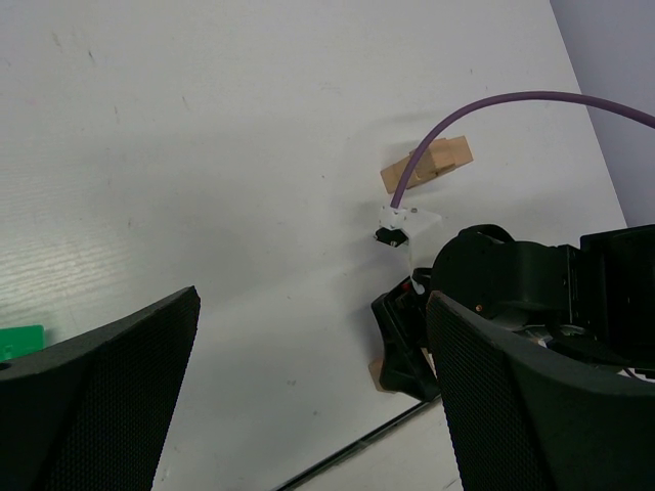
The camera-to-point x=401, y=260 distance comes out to 0.48 m.
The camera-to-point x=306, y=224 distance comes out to 0.43 m.
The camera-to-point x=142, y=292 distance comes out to 0.35 m.
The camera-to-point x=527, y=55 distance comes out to 0.68 m.
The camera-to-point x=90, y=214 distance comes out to 0.34 m.
